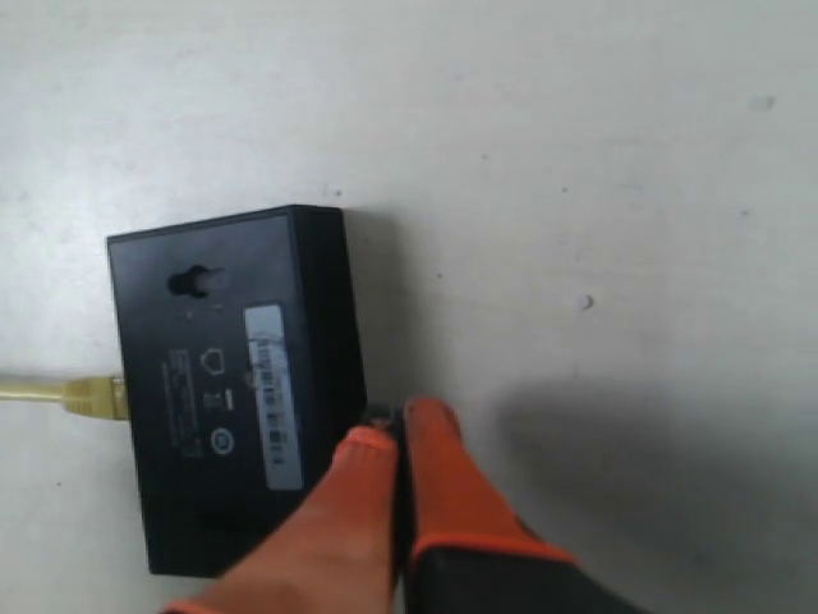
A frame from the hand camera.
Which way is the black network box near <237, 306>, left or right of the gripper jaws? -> left
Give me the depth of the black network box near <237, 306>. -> 137mm
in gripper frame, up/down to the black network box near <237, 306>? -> up by 19mm
